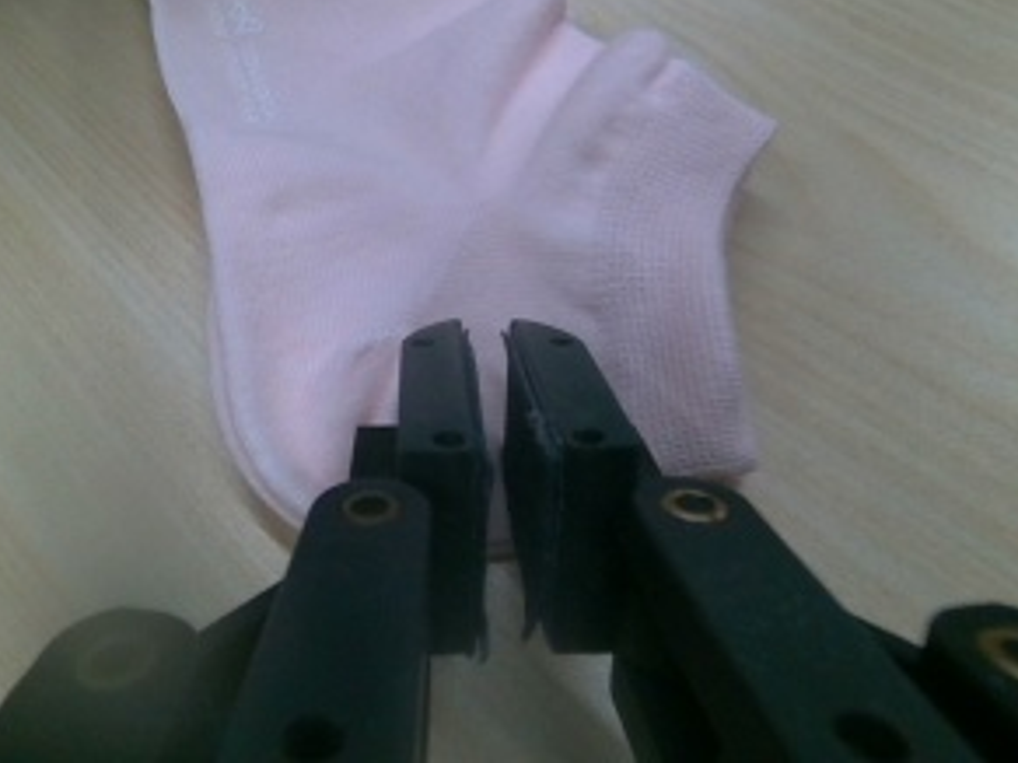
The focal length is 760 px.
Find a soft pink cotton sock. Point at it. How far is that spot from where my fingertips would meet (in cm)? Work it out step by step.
Where the fingertips would meet: at (478, 386), depth ≈ 11.2 cm
Soft pink cotton sock: at (467, 166), depth ≈ 13.3 cm
Ahead = object depth - fingertip depth = 13.3 - 11.2 = 2.1 cm
Right of the fingertips ≈ 0.0 cm
Down from the fingertips ≈ -3.7 cm
Straight-line distance = sqrt(ahead^2 + right^2 + down^2) = sqrt(2.1^2 + 0.0^2 + (-3.7)^2) = 4.3 cm
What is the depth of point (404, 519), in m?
0.067
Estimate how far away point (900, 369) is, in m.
0.118
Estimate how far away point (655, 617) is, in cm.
6.3
